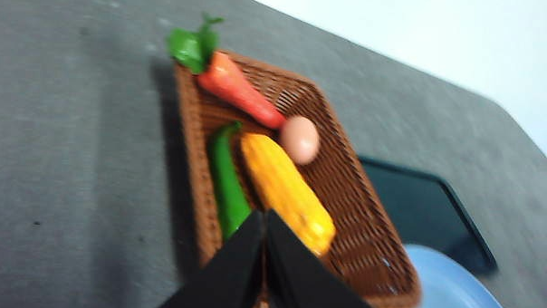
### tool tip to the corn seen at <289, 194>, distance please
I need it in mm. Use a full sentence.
The gap between the jaw tips and the corn seen at <289, 194> is about 239 mm.

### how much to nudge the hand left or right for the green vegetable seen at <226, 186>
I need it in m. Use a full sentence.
Seen from the wrist camera, the green vegetable seen at <226, 186> is offset from the fingertips by 0.032 m left.

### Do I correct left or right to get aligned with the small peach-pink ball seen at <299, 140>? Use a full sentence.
For alignment with the small peach-pink ball seen at <299, 140>, the direction of travel is right.

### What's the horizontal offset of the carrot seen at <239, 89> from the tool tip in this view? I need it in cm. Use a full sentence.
The TCP must translate sideways to align with the carrot seen at <239, 89>, by 2.7 cm left.

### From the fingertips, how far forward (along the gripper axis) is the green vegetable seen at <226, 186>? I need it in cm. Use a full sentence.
Measured along the approach axis, the fingertips are short of the green vegetable seen at <226, 186> by 20.0 cm.

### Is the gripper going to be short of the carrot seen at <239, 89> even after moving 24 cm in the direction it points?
yes

